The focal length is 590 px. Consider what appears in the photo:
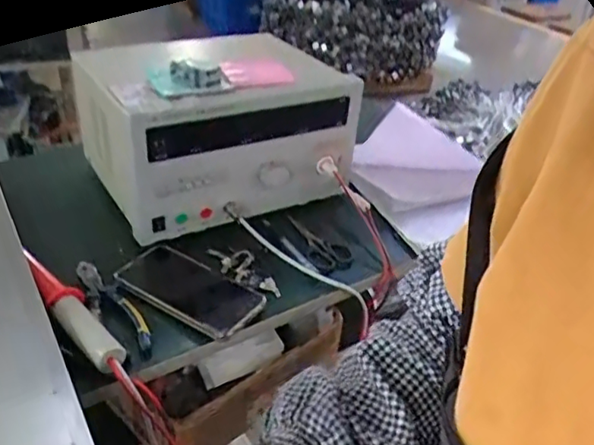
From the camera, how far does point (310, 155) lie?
31.58 inches

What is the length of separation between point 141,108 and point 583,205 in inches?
20.69

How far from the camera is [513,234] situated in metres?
0.25

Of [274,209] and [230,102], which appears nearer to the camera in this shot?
[230,102]

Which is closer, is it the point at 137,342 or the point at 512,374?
the point at 512,374

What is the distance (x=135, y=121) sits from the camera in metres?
0.65

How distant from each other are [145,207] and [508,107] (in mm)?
2346

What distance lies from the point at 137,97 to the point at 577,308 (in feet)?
1.98

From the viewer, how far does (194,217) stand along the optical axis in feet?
2.44

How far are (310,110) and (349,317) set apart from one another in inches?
11.31

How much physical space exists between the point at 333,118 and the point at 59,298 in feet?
1.35

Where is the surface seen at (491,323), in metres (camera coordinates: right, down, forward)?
(0.082, 0.043, 0.248)

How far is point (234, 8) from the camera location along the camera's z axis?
2454 millimetres

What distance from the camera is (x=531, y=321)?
0.23m

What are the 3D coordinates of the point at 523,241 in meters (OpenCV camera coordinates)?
(0.095, 0.008, 0.246)

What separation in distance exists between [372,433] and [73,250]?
37.65 inches

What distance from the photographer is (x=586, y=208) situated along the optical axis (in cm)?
22.7

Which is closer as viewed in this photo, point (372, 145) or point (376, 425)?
point (376, 425)

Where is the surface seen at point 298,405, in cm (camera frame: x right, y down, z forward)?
(0.1, 10.6, 34.1)

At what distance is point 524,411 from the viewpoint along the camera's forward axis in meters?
0.22

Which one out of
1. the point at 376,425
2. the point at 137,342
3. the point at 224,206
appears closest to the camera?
the point at 376,425

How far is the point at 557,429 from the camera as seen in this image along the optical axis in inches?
8.45

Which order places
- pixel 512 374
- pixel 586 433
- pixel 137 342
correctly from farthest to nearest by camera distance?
pixel 137 342 → pixel 512 374 → pixel 586 433
